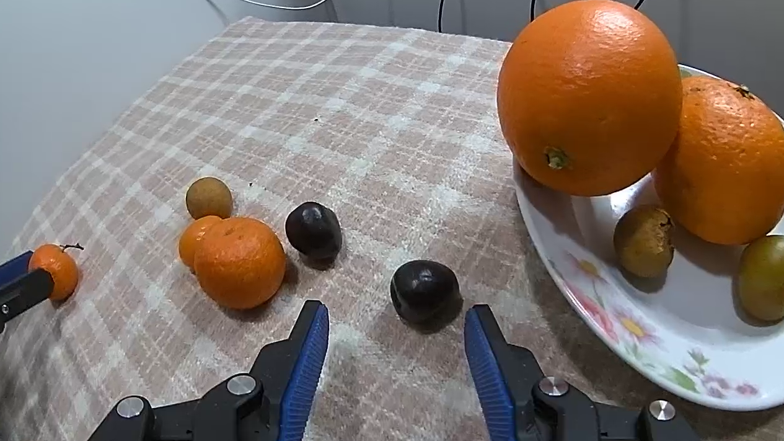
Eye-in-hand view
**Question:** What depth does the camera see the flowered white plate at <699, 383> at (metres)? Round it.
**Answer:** 0.07 metres

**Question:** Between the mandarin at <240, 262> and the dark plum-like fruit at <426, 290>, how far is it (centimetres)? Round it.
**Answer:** 7 centimetres

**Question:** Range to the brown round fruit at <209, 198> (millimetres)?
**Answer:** 180 millimetres

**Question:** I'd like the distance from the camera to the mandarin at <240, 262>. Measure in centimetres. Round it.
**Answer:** 14 centimetres

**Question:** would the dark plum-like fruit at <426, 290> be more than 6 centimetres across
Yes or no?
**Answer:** no

